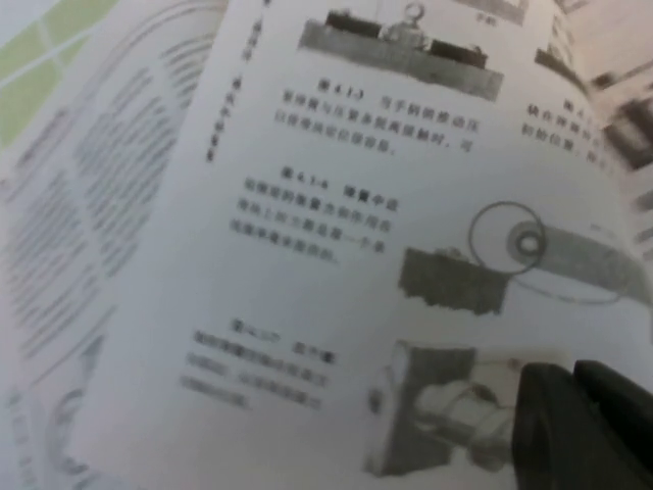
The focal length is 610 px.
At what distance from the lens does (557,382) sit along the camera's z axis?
100 millimetres

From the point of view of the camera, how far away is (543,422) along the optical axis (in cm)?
9.3

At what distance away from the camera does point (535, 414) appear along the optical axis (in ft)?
0.329

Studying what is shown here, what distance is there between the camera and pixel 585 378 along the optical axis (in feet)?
0.336

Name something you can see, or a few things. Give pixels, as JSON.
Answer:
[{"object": "page", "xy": [337, 255]}]

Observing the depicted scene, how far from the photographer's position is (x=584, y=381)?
0.332 feet

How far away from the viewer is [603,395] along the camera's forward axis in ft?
0.314
